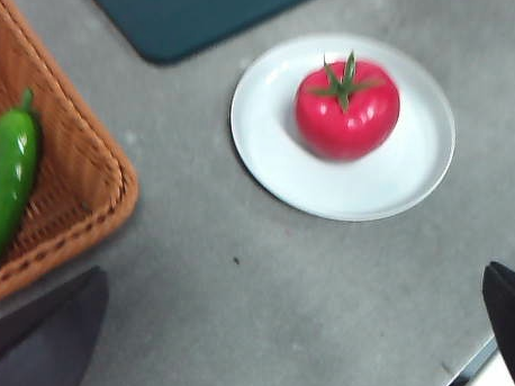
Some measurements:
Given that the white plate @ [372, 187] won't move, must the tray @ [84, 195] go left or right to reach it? right
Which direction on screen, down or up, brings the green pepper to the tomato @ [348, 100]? up
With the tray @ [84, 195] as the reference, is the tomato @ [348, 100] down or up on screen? up
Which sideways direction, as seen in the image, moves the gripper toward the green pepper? left
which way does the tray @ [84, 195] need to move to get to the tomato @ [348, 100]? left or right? right
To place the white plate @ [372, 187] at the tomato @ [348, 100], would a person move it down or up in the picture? up
